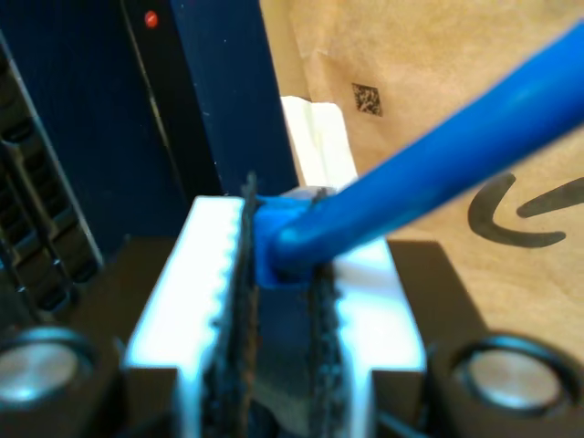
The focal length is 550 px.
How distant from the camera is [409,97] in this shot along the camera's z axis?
1.024ft

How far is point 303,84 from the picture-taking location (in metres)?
0.352

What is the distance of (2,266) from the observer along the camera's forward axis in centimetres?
33.6

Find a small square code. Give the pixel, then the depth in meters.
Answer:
[367,99], 0.330 meters

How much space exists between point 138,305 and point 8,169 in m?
0.292

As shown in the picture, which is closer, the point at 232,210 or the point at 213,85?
the point at 232,210

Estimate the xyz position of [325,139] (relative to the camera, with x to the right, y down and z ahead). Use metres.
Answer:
(0.018, -0.052, 0.368)

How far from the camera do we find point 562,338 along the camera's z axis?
0.364 m

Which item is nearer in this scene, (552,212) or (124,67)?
(552,212)

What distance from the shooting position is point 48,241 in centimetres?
35.8

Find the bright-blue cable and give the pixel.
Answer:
(438, 155)

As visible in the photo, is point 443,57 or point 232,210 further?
point 443,57

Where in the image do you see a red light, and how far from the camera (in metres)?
(151, 18), 0.428 metres

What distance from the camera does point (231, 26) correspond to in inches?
16.08

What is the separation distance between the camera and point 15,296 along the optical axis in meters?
0.349

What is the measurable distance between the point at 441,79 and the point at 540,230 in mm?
108

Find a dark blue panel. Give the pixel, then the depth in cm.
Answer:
[229, 101], 45.0 cm

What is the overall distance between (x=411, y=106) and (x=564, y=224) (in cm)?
10.9

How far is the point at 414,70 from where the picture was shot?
0.302 metres

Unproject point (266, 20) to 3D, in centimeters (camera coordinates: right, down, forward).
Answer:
(-2.0, -12.1, 34.3)

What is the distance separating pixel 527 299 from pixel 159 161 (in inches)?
12.16
